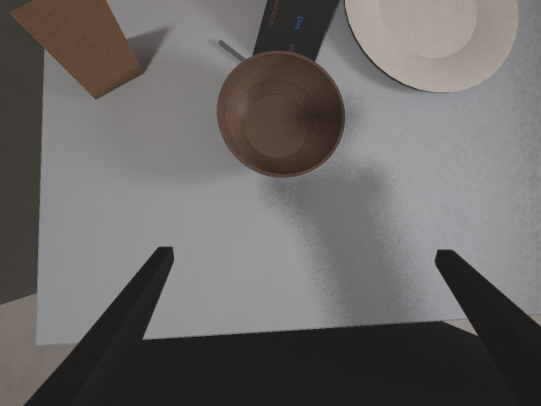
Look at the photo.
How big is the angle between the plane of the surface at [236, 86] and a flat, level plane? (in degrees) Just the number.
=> 62
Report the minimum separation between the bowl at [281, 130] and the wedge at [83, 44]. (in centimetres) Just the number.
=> 10
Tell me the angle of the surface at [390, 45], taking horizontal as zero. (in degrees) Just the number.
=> 17
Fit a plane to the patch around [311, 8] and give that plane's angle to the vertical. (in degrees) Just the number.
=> 55
